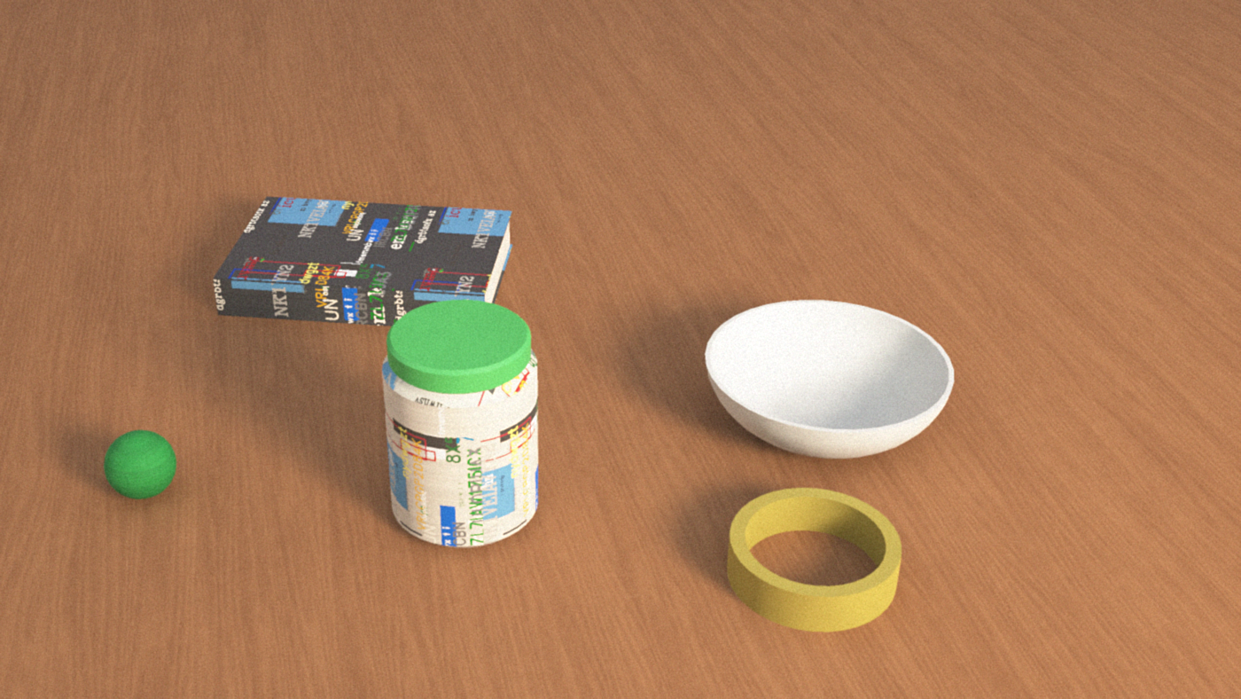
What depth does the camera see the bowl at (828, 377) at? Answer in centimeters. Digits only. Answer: 97.3
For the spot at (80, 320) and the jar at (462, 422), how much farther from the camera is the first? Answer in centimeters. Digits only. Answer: 24.9
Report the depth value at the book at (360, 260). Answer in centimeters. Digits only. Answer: 104.5
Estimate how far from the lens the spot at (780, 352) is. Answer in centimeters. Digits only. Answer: 97.6
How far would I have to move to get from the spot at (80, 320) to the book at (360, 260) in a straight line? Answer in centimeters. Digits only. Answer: 19.6
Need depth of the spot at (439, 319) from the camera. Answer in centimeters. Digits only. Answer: 80.5
